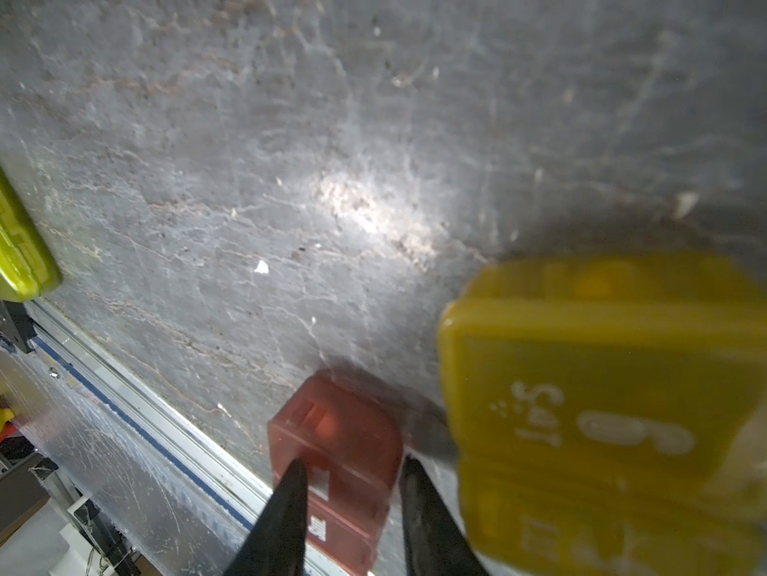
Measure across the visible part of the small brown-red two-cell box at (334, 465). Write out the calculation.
Physical span ≈ 4.1 cm
Opposite edges: (273, 418), (389, 508)
Span in pixels = √((389 - 273)² + (508 - 418)²) = 147 px
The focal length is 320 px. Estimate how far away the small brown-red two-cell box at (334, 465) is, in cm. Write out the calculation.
Distance = focal length × physical span / span in pixels = 320 × 4.1 / 147 = 8.9 cm
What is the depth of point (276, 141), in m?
0.078
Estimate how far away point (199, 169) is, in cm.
9.4
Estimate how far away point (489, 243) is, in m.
0.065
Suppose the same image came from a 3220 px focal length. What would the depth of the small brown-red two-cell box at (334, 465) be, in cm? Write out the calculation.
Distance = focal length × physical span / span in pixels = 3220 × 4.1 / 147 = 89.8 cm
